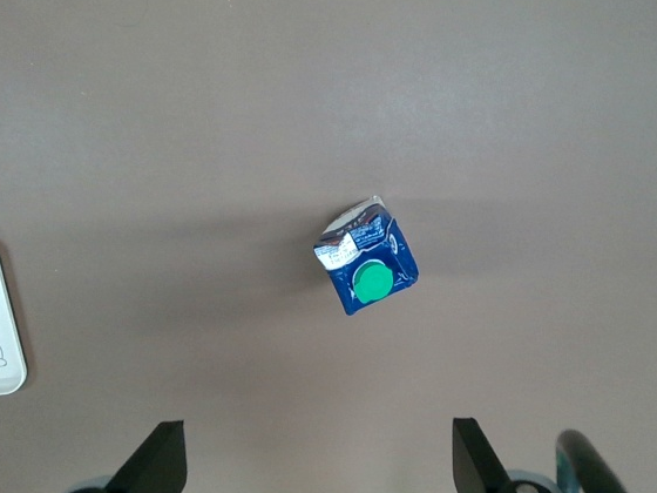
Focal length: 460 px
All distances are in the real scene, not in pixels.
What is the distance between the spot at [263, 88] and the spot at [265, 306], measured point to point?
10 inches.
What is the distance between the spot at [174, 186] and the spot at [198, 15], measured point to point?
8 inches.
What is the distance between the spot at [208, 424] and the spot at [40, 146], measured point to point?
16 inches.
Depth of the spot at [40, 146] from the viewer?
22 inches.
Depth reading at the spot at [208, 424]?
24 inches.
The spot at [174, 186] is how far from the camera?
22 inches.
Determine whether the spot at [263, 88] is located at a distance greater than 40 inches from the camera.
No.
